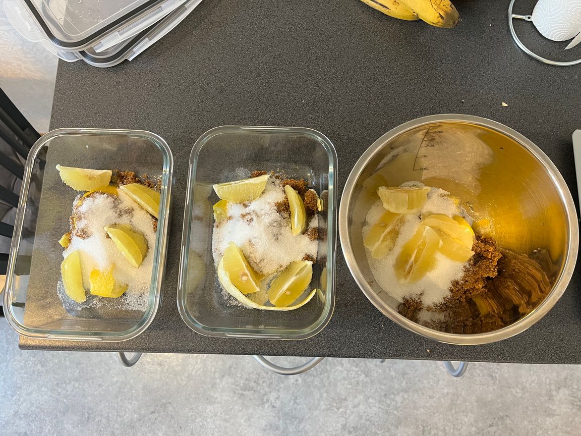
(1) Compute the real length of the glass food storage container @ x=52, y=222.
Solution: 22.4cm
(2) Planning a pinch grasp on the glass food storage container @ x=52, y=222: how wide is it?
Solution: 15.9cm
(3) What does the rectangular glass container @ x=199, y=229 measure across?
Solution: 15.7cm
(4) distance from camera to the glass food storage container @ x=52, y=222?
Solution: 53.8cm
